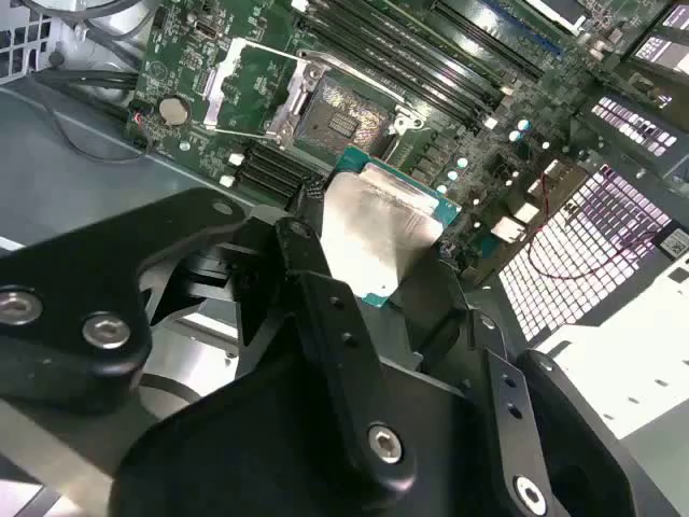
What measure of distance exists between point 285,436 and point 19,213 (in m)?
0.231

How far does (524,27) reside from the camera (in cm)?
27.3

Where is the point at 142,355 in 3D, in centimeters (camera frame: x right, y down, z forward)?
(-2.9, 1.4, 6.1)

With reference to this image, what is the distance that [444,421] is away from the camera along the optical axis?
80mm

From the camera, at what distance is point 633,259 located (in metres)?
0.237

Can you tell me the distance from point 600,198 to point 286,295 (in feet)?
0.871

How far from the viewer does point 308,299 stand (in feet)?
0.275

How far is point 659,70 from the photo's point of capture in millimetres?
234

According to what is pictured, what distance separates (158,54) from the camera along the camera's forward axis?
29.1 centimetres

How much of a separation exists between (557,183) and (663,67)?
0.336 ft

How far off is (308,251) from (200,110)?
253mm

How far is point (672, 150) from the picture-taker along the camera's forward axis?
217mm

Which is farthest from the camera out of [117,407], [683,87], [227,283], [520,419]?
[683,87]

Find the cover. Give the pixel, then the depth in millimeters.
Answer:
(249, 87), 302 millimeters

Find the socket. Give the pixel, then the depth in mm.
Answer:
[333,114], 309 mm

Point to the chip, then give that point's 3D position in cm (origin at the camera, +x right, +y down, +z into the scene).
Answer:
(377, 232), at (1.2, -0.8, 14.8)

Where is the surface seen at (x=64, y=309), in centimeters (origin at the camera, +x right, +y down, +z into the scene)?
(-4.0, 0.8, 6.0)

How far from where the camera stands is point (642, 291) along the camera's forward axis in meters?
0.223

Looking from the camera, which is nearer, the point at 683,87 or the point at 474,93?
the point at 683,87

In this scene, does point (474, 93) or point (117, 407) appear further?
point (474, 93)
